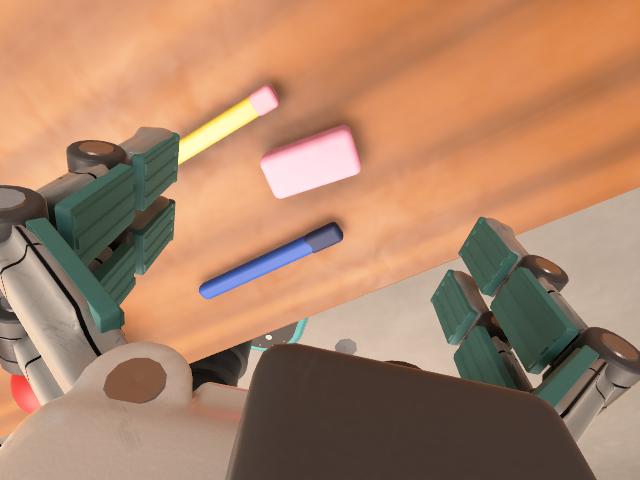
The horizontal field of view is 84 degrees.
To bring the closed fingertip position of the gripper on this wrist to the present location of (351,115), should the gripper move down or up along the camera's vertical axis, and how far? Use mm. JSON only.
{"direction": "up", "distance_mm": 71}

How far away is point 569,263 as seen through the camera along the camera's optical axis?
1212 millimetres

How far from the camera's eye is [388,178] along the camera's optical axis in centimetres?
23.9

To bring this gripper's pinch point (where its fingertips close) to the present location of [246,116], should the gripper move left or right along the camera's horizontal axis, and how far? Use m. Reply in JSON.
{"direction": "left", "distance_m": 0.044}

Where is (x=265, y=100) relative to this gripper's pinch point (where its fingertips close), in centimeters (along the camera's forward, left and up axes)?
(5.3, 3.2, 7.4)

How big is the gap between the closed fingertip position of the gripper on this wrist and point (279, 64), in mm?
113

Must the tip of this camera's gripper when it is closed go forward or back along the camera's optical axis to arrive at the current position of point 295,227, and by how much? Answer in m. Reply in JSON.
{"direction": "forward", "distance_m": 0.112}

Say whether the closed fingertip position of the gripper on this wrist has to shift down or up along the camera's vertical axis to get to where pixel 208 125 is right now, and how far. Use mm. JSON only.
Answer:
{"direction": "up", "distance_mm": 64}

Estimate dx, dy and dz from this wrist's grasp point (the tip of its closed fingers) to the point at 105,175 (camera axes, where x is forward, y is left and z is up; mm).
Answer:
(-57, 57, 11)

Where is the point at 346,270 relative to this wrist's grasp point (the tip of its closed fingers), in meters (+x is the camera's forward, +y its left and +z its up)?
(0.132, -0.021, -0.030)

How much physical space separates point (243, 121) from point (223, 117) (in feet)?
0.04

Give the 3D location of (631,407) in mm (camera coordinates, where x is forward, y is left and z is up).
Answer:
(1627, -1430, -769)

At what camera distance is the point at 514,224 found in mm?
255

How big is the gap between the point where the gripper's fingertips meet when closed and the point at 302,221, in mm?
111

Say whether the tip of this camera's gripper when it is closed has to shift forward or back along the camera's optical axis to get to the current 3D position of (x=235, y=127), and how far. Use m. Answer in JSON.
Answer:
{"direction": "forward", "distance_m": 0.064}

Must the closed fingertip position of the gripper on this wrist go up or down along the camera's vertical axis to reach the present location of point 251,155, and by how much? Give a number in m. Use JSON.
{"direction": "up", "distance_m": 0.050}

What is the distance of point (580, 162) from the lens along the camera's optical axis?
0.23 m

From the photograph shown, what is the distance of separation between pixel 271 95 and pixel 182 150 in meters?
0.07

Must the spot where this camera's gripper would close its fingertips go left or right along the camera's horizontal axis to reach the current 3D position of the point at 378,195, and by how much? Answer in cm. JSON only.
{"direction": "right", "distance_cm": 4.0}
